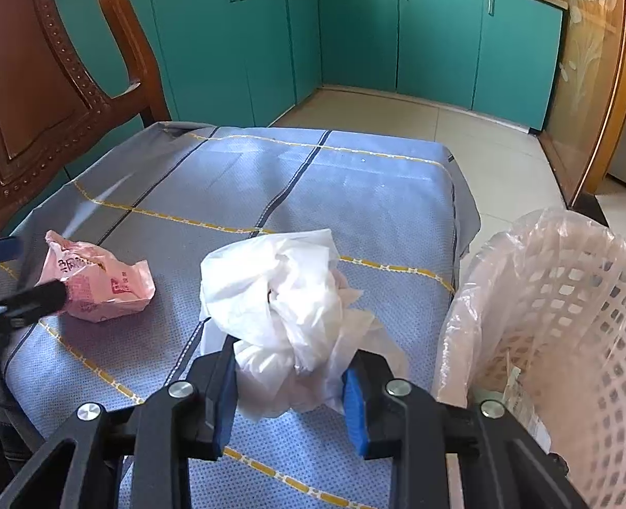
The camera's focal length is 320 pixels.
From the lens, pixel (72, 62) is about 242 millimetres away.
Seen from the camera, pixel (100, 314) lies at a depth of 187 millimetres.
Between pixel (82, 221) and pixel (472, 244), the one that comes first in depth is pixel (82, 221).
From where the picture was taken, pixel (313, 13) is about 1278 millimetres away.
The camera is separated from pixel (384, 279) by 220 millimetres.
